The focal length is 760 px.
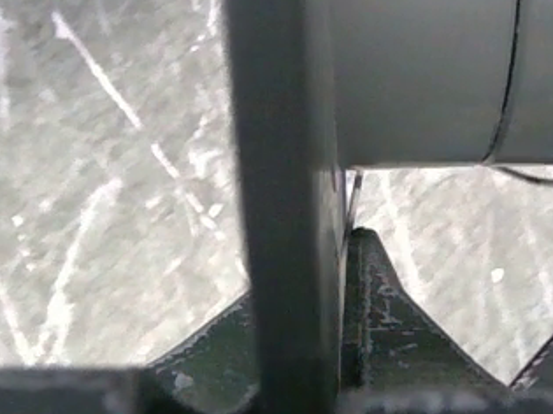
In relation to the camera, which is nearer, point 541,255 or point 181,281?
point 181,281

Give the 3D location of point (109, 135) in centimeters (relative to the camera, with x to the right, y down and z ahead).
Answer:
(-11.3, -5.0, 53.8)

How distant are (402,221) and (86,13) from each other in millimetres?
284

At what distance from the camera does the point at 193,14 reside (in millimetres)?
576

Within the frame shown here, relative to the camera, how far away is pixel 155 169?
1.786 feet

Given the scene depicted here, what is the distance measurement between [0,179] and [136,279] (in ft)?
0.352

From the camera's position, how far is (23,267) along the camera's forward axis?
19.92 inches

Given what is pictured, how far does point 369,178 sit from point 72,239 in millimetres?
227

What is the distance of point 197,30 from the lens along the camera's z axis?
0.574 m

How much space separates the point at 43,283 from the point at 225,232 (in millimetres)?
124

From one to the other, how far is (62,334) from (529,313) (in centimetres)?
36.9

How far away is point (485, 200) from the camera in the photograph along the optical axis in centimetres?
63.6

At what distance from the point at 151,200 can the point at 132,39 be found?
4.68 inches

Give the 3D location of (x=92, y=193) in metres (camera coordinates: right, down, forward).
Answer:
(-0.121, -0.010, 0.528)

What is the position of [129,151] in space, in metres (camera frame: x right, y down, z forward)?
(-0.100, -0.039, 0.541)

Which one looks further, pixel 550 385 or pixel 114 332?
pixel 550 385

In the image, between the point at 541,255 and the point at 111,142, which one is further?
the point at 541,255

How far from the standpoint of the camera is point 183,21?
57.2 cm

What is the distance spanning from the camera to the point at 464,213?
0.625 meters

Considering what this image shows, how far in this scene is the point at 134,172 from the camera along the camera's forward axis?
54.0cm

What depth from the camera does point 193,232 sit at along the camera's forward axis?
0.547m
